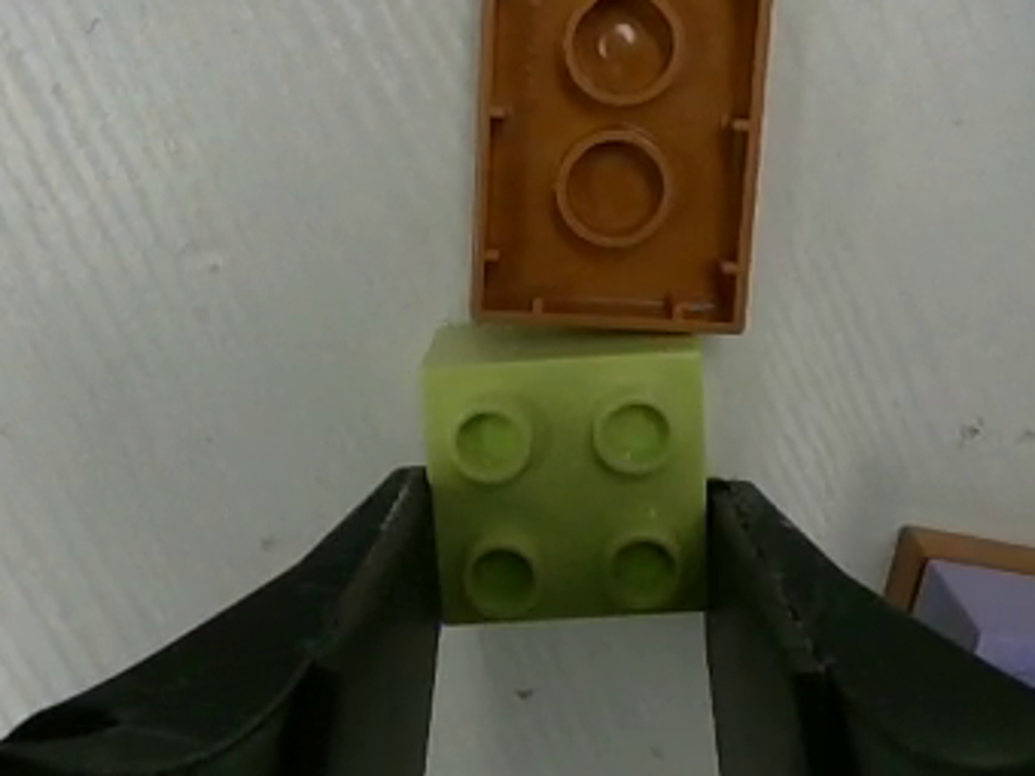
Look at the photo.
Q: can you tell me if the lime green brick seen at (567, 509) is down or up from the brown plate seen at (634, 22) in the picture?
A: down
Q: Is the lime green brick seen at (567, 509) less than 6.2 centimeters in width? Answer yes or no.
A: Yes
